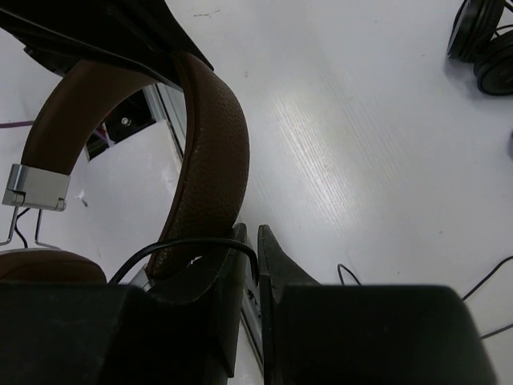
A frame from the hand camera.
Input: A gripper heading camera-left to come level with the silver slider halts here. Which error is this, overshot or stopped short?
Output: stopped short
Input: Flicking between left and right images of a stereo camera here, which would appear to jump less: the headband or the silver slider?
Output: the silver slider
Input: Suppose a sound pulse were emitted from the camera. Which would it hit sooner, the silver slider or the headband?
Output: the headband
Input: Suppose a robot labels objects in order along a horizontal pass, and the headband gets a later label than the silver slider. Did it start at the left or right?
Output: left
